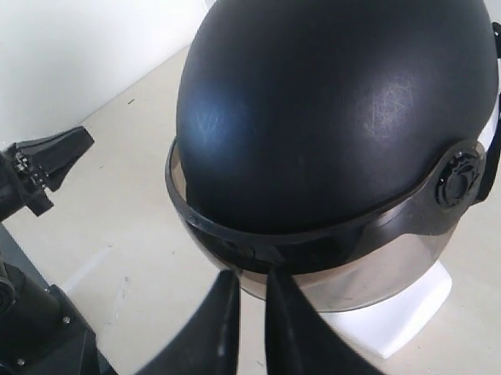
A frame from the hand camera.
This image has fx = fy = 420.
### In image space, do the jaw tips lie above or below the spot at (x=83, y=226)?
below

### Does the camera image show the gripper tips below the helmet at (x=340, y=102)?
yes

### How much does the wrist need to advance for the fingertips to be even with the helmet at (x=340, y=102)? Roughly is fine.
12 centimetres

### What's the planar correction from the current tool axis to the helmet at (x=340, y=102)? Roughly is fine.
5 centimetres right, then 4 centimetres up

